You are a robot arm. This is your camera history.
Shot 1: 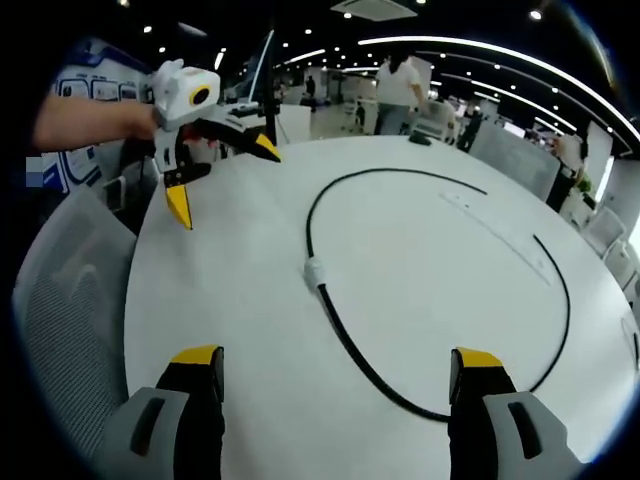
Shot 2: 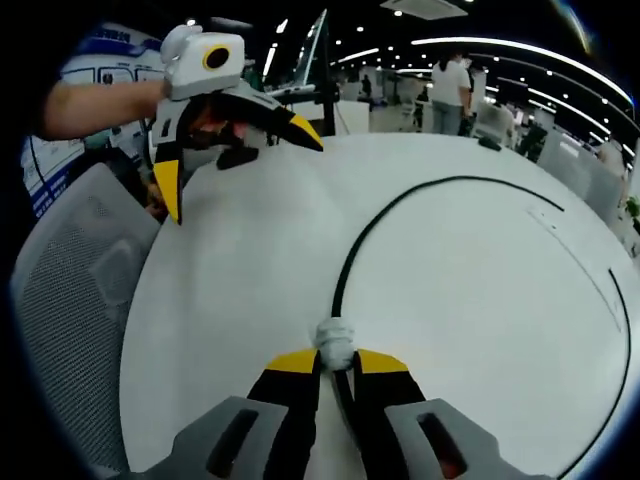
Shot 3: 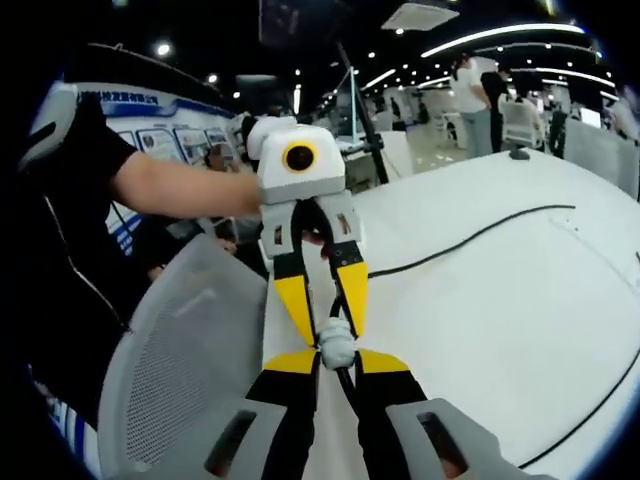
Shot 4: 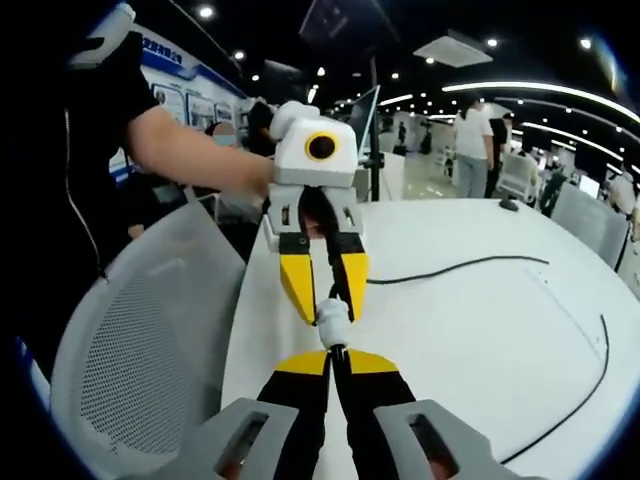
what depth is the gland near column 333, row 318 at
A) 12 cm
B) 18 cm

A

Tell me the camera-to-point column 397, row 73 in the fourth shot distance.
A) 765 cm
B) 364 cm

B

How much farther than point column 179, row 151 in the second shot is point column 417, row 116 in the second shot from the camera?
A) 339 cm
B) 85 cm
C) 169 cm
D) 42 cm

A

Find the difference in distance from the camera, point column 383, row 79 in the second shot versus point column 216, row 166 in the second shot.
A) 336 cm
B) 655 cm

A

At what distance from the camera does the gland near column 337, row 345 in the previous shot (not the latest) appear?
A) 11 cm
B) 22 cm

A

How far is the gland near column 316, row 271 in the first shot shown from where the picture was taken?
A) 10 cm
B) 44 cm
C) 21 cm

C

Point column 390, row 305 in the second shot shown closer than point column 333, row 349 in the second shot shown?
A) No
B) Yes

A

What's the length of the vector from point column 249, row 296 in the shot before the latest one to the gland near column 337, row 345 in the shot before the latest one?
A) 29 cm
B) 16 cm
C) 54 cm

A

